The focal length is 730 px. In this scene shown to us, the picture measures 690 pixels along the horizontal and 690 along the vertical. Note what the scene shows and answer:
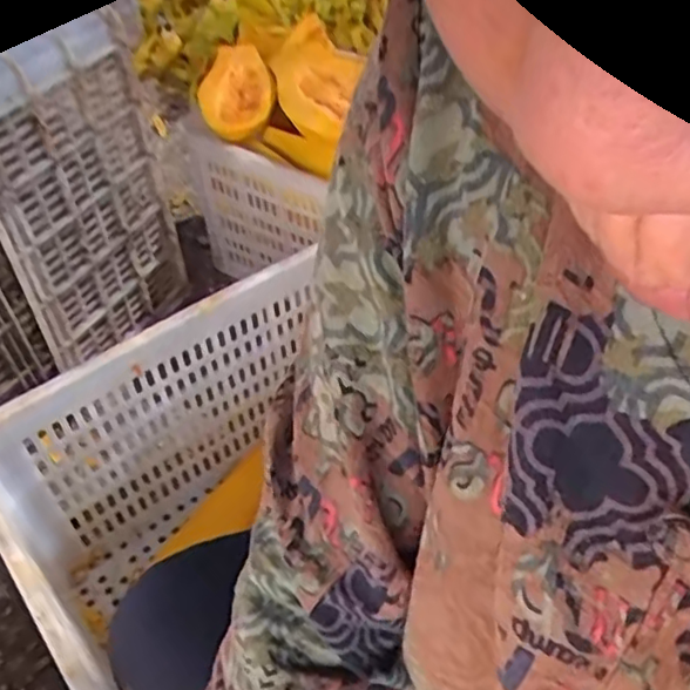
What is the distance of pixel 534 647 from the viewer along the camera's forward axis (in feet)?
0.728

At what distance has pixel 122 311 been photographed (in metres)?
1.164

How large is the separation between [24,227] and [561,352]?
2.935 ft

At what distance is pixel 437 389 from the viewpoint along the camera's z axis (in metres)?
0.258

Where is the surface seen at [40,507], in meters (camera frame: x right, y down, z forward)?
(-0.351, 0.187, 0.840)

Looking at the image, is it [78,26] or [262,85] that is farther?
[262,85]

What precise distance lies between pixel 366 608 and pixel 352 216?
0.517 feet

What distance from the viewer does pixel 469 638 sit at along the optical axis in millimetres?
263

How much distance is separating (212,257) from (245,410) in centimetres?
47.5

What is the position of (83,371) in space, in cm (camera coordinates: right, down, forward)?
(-28.7, 2.9, 80.2)

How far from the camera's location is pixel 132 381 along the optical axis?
0.852 meters

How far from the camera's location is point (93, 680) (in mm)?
566

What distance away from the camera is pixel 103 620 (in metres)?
0.910

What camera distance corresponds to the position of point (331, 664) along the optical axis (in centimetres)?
32.5

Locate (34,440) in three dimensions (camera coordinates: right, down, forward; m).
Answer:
(-0.348, 0.107, 0.817)

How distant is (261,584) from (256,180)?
905 millimetres

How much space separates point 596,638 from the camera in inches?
8.46

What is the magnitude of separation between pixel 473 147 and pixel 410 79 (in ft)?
0.110

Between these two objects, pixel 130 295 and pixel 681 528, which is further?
pixel 130 295

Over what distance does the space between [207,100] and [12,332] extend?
45.6 cm

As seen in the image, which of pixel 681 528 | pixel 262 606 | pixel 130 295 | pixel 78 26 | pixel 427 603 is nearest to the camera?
pixel 681 528

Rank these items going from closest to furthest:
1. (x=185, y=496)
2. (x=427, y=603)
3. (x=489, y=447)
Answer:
(x=489, y=447) → (x=427, y=603) → (x=185, y=496)
